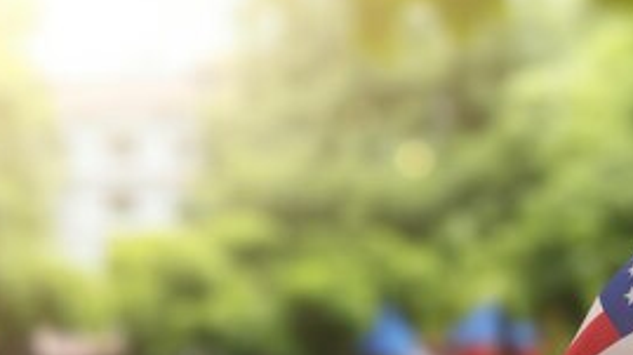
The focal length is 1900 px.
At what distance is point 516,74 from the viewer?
35.5 metres

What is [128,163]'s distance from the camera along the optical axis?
2491 inches

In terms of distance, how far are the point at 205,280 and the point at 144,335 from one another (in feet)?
5.96

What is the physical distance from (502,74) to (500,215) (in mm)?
6955

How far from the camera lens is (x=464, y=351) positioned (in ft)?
114

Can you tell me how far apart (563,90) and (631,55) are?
269 centimetres

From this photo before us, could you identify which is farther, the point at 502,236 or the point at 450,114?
the point at 450,114

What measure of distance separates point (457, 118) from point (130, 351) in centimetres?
797

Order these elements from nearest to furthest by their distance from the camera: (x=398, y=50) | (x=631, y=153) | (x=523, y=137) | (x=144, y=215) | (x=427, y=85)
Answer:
1. (x=398, y=50)
2. (x=631, y=153)
3. (x=523, y=137)
4. (x=427, y=85)
5. (x=144, y=215)

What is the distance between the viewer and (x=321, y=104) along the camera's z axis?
124 ft

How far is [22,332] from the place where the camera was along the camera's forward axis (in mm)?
28925

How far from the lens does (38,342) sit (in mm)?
35441

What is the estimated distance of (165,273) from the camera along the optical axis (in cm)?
3446

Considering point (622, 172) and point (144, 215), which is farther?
point (144, 215)

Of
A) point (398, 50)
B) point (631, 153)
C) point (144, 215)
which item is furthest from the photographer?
point (144, 215)

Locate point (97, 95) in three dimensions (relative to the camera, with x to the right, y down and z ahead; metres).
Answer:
(-7.49, -2.83, 64.95)

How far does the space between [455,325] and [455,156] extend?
3.01 metres

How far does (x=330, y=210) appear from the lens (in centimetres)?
3511

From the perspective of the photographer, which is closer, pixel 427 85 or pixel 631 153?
pixel 631 153

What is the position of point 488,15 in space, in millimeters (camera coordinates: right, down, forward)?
(660, -626, 7426)

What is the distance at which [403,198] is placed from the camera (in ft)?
113

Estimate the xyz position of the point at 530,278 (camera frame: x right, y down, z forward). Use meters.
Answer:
(3.10, 1.47, 27.88)

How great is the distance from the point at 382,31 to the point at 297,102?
30.1m
